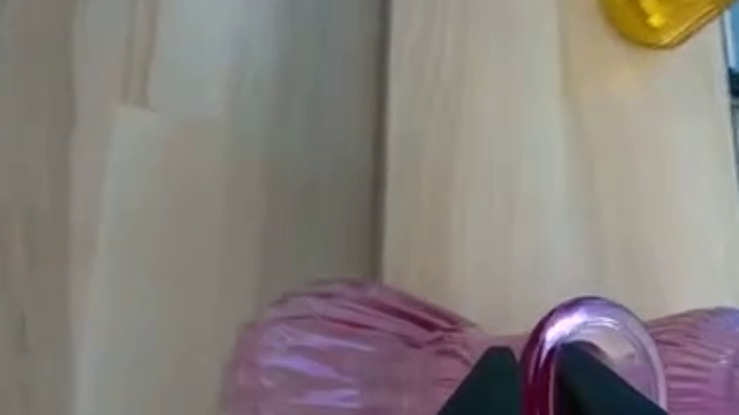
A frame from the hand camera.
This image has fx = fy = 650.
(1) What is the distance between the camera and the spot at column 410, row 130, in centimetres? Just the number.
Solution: 28.8
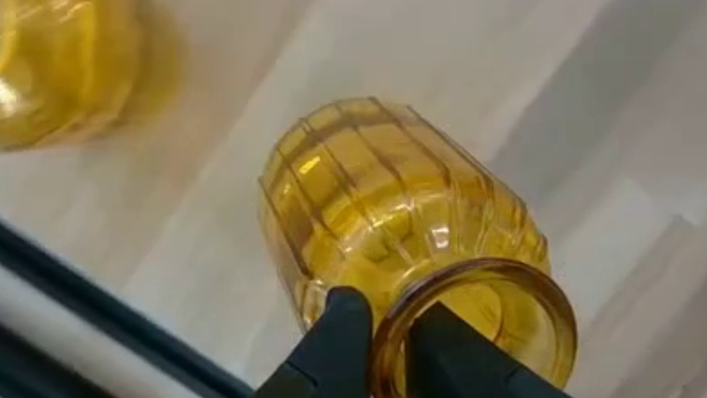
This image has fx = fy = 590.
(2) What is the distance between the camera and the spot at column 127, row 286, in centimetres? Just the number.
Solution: 22.6
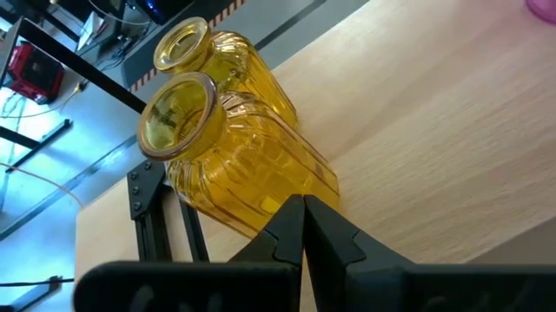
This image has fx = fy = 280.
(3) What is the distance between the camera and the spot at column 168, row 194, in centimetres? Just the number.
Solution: 29.3
